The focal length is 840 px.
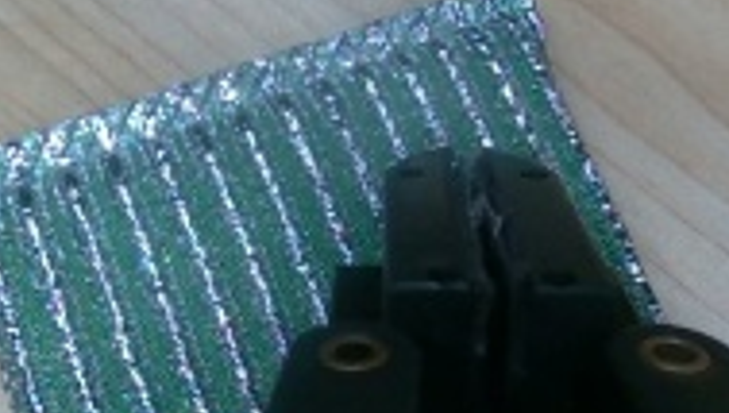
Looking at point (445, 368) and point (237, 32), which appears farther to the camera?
point (237, 32)

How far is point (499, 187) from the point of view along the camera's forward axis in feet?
0.313

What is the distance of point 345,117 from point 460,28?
2.5 cm

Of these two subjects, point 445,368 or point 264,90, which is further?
point 264,90

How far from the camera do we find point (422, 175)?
3.96 inches

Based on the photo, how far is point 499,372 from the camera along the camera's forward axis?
8.1 centimetres

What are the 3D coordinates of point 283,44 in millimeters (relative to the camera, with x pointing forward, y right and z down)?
(137, -13, -27)

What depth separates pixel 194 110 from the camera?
5.24 inches

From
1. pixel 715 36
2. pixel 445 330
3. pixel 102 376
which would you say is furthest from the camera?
pixel 715 36

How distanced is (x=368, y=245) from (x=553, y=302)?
0.043m

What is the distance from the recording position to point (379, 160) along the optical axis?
12.5 centimetres

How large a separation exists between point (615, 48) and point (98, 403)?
0.100 m

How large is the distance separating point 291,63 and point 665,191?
6.4 centimetres

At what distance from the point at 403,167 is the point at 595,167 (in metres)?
0.044

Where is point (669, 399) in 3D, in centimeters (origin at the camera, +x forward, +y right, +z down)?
(6.6, 2.4, 1.5)

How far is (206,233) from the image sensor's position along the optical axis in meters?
0.129

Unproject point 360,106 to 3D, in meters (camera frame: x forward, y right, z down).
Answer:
(0.135, -0.001, -0.016)

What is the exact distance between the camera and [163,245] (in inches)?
5.03

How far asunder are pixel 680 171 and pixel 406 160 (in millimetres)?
53

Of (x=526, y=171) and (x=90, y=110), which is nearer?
(x=526, y=171)

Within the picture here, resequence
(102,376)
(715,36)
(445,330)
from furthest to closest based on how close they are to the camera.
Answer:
(715,36) > (102,376) > (445,330)

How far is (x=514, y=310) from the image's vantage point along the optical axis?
3.08 inches

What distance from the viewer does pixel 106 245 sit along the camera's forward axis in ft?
0.417
